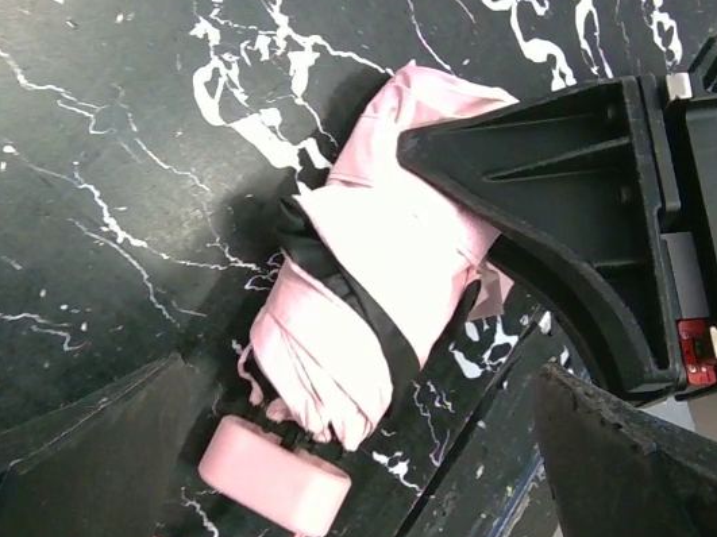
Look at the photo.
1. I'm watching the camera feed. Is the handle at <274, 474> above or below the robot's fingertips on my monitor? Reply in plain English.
The handle at <274, 474> appears below the robot's fingertips in the photo.
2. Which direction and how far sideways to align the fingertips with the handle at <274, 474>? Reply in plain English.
The arm's lateral step to align the jaws with the handle at <274, 474> is 1.1 inches to the left.
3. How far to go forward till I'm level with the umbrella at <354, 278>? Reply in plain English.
The gripper's remaining advance to be level with the umbrella at <354, 278> is 1.8 inches.
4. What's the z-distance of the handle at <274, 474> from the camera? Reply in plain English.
The handle at <274, 474> lies at roughly 8.1 inches from the camera.
